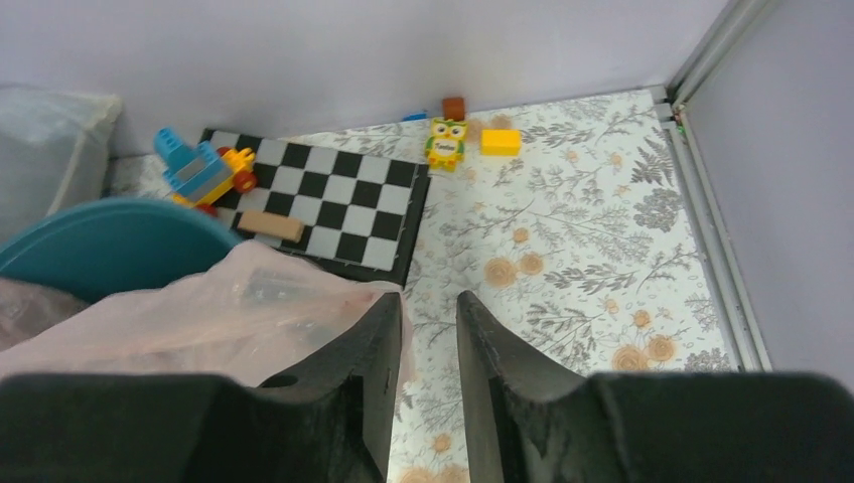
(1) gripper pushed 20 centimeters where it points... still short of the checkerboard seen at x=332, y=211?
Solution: Yes.
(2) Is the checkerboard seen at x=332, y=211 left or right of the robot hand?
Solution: left
